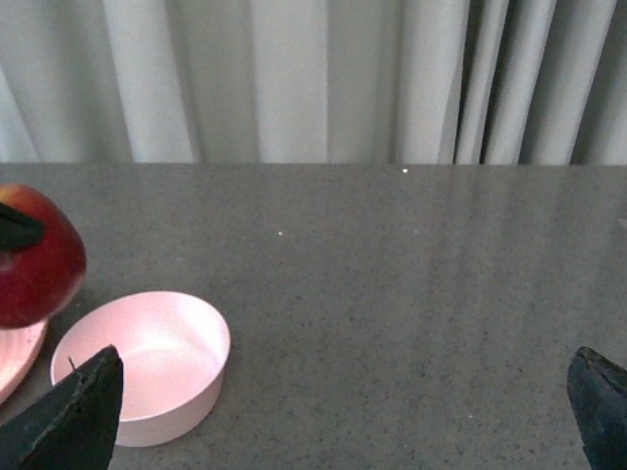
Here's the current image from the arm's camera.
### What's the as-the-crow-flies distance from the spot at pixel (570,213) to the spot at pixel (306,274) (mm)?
323 mm

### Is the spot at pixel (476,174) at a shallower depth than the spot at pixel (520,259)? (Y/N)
N

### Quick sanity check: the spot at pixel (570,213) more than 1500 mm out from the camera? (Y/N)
N

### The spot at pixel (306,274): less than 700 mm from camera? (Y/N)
Y

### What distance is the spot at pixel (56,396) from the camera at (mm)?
82 mm

